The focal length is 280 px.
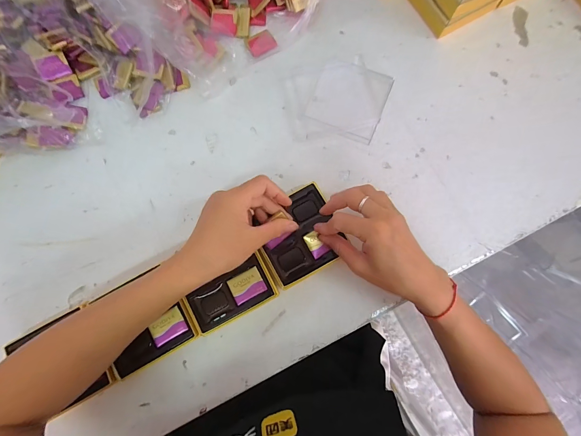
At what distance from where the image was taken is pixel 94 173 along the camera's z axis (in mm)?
383

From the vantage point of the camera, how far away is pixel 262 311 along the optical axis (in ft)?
1.125

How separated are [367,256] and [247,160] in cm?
20.7

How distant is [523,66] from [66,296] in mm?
687

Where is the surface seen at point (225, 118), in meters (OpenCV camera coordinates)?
(-0.090, -0.138, 0.393)

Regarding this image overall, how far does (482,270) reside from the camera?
0.697 metres

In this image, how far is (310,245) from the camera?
33.1 centimetres

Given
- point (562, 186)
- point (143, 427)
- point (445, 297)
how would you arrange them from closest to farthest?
1. point (445, 297)
2. point (143, 427)
3. point (562, 186)

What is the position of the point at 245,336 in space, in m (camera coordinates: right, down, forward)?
(-0.054, 0.143, 0.341)

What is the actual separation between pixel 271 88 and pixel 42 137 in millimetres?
309

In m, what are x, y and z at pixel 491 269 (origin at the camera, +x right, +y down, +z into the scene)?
(0.486, 0.125, 0.683)

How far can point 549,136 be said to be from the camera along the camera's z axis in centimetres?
38.1

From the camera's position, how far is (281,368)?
1.098 ft

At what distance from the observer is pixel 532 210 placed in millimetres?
365

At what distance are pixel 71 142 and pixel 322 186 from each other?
34.4 cm

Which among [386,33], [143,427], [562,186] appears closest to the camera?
[143,427]

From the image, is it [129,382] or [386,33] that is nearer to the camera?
[129,382]

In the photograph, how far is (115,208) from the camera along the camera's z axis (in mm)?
376

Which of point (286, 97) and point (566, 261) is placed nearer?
point (286, 97)

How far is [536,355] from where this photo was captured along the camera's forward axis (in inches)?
22.59

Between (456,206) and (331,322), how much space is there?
0.216 metres

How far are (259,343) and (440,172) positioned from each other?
1.041ft

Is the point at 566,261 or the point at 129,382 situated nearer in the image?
the point at 129,382
